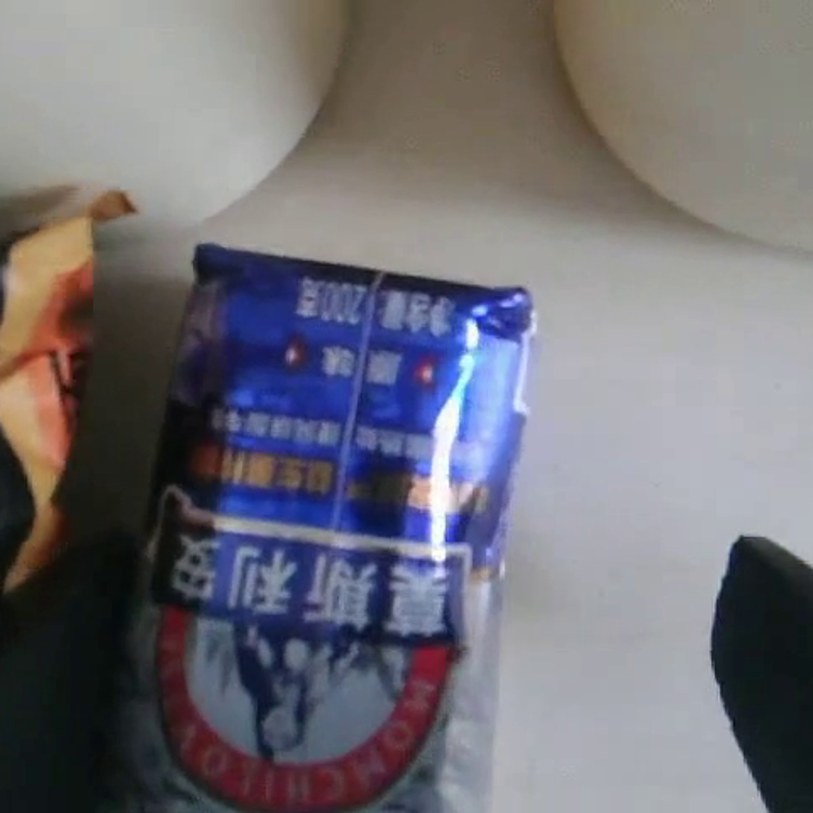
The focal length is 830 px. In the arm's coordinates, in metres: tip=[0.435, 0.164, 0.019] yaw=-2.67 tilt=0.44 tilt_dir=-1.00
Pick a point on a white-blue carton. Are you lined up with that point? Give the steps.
White-blue carton: pixel (336, 441)
Where the gripper would land: (437, 591)
Gap right in the picture ≈ -0.011 m
Gap up in the picture ≈ 0.022 m
Picture right, in the arm's axes = (cos(yaw), sin(yaw)) = (cos(-2.67), sin(-2.67)) = (-0.891, -0.454)
Picture up, in the arm's axes = (-sin(yaw), cos(yaw)) = (0.454, -0.891)
Move = gap right × picture right + gap up × picture up = -0.011 × (-0.891, -0.454) + 0.022 × (0.454, -0.891) = (0.020, -0.015) m
New position = tip + move = (0.435, 0.164) + (0.020, -0.015) = (0.455, 0.149) m
Distance to move = √(0.020² + (-0.015)²) = 0.025 m
Lined up (within 0.02 m)? 0.025 ≥ 0.02, so no
